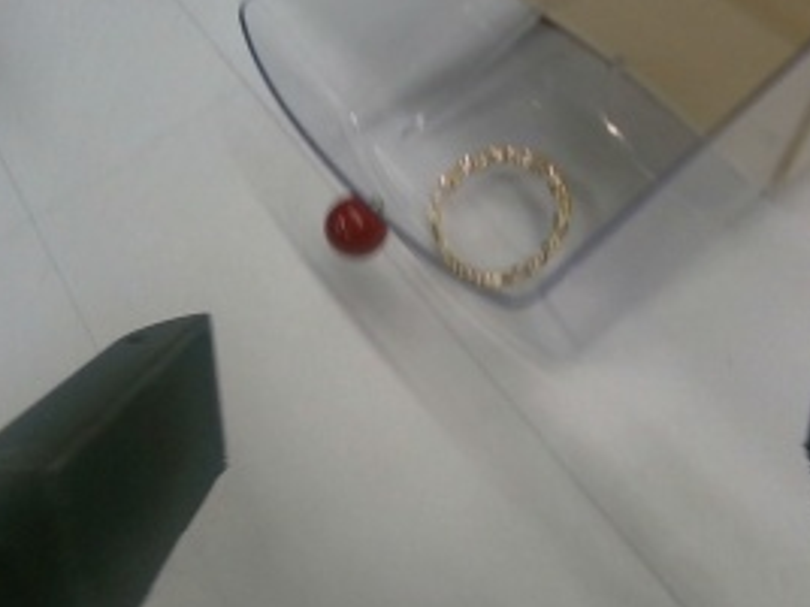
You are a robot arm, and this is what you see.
the red knob grip opening: 0.016 m.
estimated depth of the red knob: 0.173 m.
